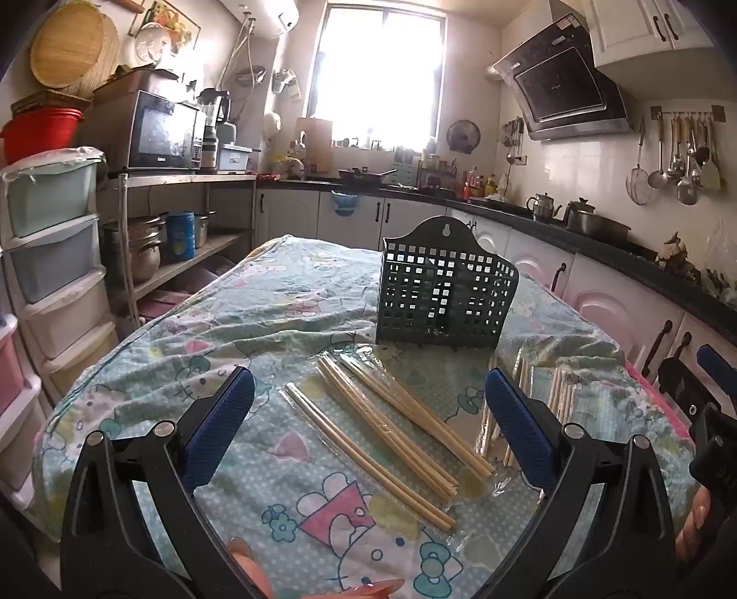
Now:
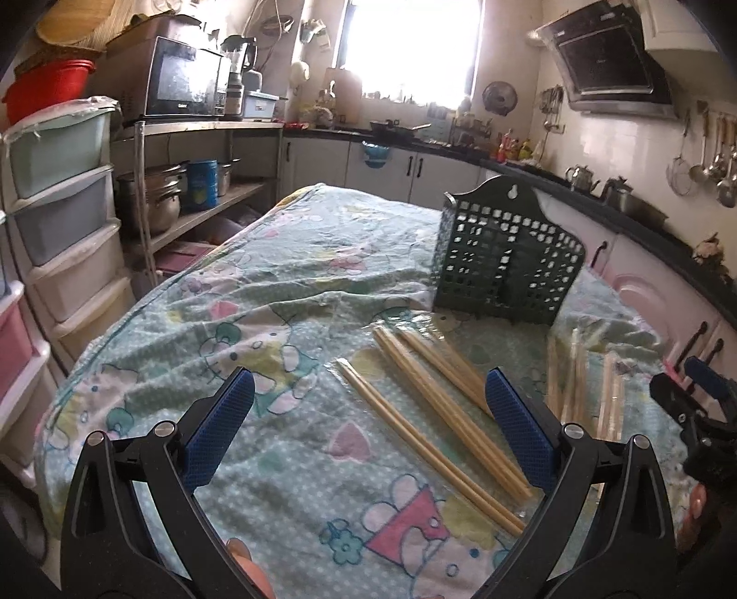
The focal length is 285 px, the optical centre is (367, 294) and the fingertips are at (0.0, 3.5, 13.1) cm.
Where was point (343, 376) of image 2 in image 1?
[290, 396]
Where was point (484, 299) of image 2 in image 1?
[424, 330]
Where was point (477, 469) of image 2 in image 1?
[405, 471]
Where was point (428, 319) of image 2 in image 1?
[370, 350]
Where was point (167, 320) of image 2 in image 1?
[150, 354]
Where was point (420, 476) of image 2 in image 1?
[350, 474]
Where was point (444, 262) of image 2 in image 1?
[382, 300]
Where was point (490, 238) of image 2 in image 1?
[421, 275]
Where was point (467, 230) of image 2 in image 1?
[402, 269]
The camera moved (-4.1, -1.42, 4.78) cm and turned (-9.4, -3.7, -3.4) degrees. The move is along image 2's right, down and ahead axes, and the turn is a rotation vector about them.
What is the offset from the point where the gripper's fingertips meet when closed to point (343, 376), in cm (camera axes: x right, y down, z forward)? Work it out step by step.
In image 1: (290, 396)
Lens distortion: too large to triangulate
Estimated depth ≈ 21.7 cm
Right of the camera ≈ -1.9 cm
Down from the camera ≈ 6.4 cm
Offset = (right, down, depth) − fingertips = (-1.9, 6.4, 21.7) − (0.0, 3.5, 13.1) = (-1.9, 2.9, 8.6) cm
Is that point where the fingertips would close? no
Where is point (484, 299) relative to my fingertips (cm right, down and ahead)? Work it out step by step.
In image 1: (424, 330)
Lens distortion: too large to triangulate
Estimated depth ≈ 31.1 cm
Right of the camera ≈ 13.6 cm
Down from the camera ≈ 0.7 cm
Offset = (right, down, depth) − fingertips = (13.6, 0.7, 31.1) − (0.0, 3.5, 13.1) = (13.6, -2.8, 18.0) cm
Is that point where the fingertips would close? no
